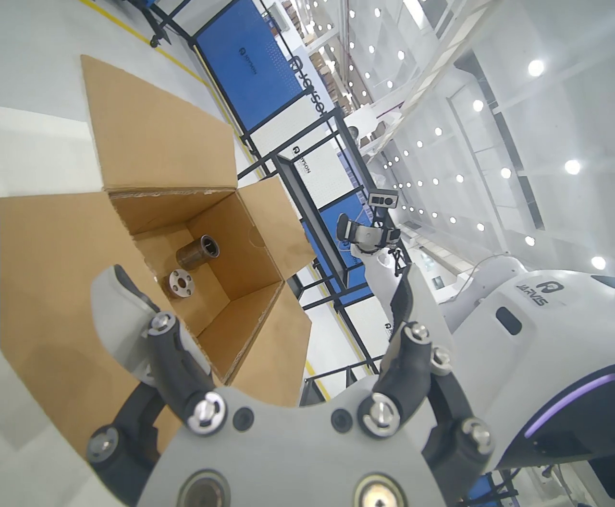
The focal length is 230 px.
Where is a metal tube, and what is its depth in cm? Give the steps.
Position in the image: (203, 248)
Edges: (178, 263), (216, 242)
Span in pixels = √((216 - 178)² + (263 - 242)²) = 43 px
Actual span ≈ 8.7 cm
Depth = focal length · actual span / span in pixels = 230 · 8.7 / 43 = 46.5 cm
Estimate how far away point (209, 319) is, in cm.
48.0
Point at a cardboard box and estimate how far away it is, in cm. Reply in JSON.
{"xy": [165, 155], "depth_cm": 28.3}
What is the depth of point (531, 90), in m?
3.426
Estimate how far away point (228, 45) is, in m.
2.756
